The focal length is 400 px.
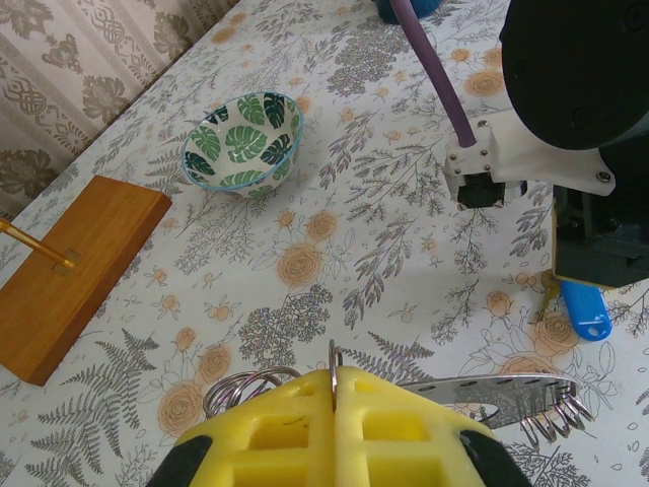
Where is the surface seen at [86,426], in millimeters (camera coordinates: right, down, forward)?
(-199, 150, 322)

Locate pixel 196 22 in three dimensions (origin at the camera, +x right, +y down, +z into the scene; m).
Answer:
(-0.207, -0.347, 0.614)

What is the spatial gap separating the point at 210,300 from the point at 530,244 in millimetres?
268

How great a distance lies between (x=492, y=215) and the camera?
317mm

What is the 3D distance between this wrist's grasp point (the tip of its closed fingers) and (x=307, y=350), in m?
0.21

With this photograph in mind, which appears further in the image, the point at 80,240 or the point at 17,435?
the point at 80,240

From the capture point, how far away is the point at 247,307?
0.34 meters

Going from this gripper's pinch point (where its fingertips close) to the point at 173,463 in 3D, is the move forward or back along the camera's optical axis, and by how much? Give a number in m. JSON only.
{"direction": "back", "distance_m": 0.035}

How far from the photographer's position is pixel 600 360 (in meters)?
0.24

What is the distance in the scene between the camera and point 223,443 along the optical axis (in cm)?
6.3

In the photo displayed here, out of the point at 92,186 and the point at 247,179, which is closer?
the point at 247,179

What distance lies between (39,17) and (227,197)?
0.33 m

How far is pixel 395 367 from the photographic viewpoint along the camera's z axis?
27.8 centimetres

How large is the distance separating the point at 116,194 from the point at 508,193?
406 mm

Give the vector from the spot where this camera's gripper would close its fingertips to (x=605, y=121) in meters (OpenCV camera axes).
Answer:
(0.076, -0.069, 0.016)

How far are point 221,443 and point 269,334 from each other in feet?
0.85

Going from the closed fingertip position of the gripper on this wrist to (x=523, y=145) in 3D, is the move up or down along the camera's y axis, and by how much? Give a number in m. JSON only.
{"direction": "up", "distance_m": 0.081}

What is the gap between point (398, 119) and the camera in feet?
1.32

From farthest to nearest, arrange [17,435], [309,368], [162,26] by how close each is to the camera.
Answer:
[162,26] → [17,435] → [309,368]

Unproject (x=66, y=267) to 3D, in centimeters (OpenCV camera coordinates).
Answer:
(-26.7, 2.4, 40.0)

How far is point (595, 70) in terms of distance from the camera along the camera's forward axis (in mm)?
108

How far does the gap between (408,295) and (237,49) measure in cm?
45.3

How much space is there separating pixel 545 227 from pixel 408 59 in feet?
0.84

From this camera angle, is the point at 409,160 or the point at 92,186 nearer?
the point at 409,160

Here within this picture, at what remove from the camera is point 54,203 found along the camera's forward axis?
19.47 inches

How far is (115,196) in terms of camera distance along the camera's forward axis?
43.7 centimetres

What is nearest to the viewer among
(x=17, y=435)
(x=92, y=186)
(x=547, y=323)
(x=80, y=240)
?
(x=547, y=323)
